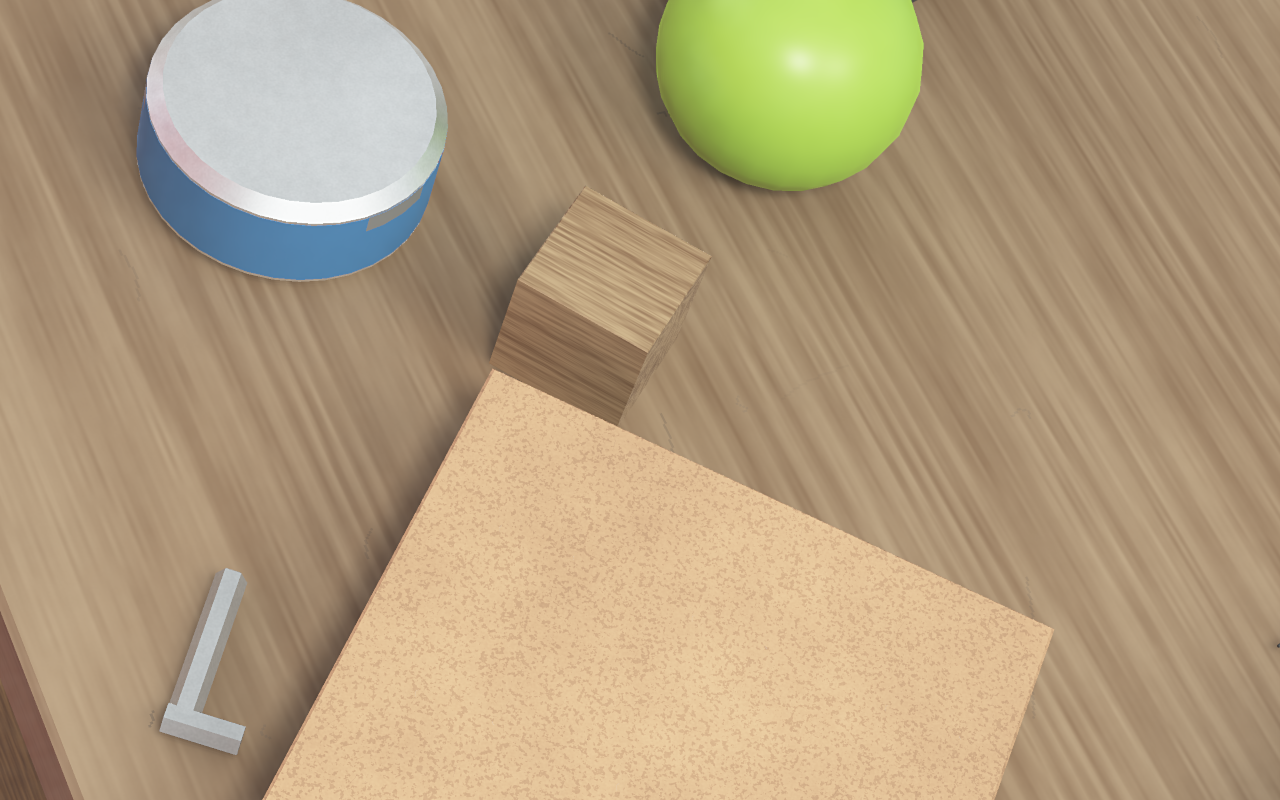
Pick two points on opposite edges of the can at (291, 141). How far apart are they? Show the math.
Physical size: about 8.6 cm
Endpoints: (137, 141), (445, 141)
Apparent size = 445 - 137 = 308 px
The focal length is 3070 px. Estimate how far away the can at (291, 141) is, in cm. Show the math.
Depth = focal length * physical size / apparent size = 3070 * 8.6 / 308 = 85.7 cm
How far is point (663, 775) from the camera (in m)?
0.755
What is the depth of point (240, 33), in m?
0.864
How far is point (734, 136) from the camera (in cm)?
88.2
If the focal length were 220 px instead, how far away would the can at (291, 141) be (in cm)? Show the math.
Depth = focal length * physical size / apparent size = 220 * 8.6 / 308 = 6.1 cm
